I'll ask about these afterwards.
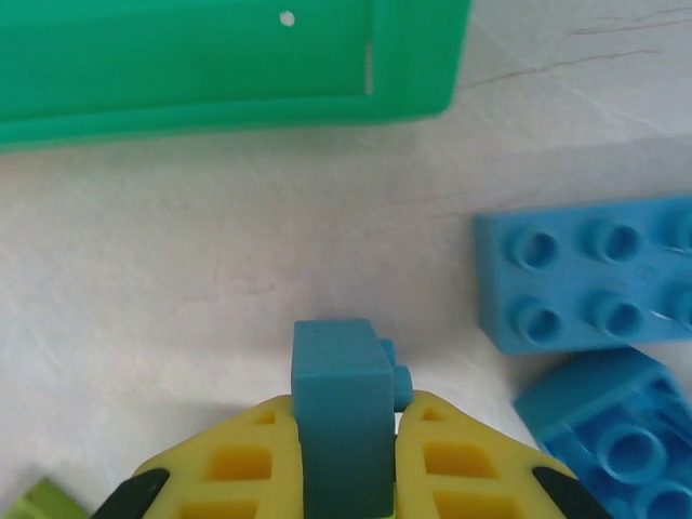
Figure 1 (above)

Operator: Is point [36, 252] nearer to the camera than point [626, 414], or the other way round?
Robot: point [626, 414]
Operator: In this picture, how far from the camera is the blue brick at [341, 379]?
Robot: 3.2 in
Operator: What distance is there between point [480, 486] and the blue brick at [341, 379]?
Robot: 1.3 in
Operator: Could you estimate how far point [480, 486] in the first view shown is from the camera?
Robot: 2.3 in
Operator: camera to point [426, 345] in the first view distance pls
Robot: 4.6 in
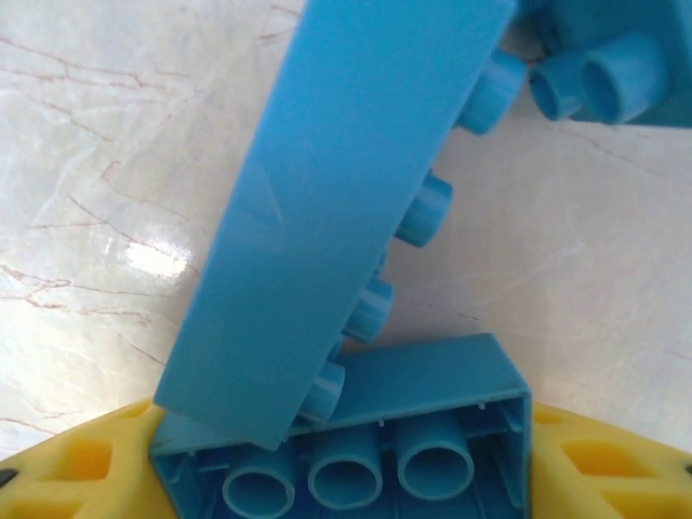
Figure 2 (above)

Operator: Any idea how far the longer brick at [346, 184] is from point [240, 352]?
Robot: 1.0 in
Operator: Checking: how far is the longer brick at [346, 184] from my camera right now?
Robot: 1.9 in
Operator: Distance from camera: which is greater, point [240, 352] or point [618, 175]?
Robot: point [618, 175]
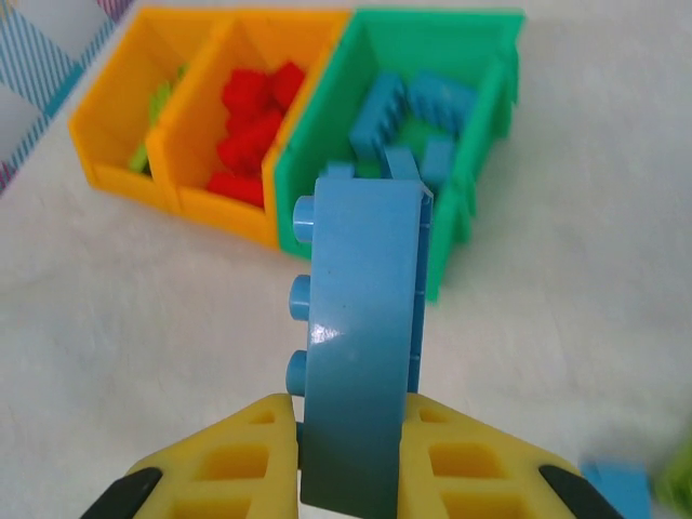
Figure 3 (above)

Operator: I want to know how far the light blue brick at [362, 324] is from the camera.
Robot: 3.0 in
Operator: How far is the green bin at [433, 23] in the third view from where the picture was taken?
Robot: 11.0 in
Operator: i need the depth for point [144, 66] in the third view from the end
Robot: 2.8 in
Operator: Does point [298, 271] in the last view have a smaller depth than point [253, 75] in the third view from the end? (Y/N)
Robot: N
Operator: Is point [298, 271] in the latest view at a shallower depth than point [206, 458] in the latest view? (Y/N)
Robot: N
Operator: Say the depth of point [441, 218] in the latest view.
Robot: 9.1 in
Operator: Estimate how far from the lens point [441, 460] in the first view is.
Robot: 2.8 in
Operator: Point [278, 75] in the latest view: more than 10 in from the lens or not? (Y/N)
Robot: Y
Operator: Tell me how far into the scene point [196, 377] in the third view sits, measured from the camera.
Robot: 13.1 in
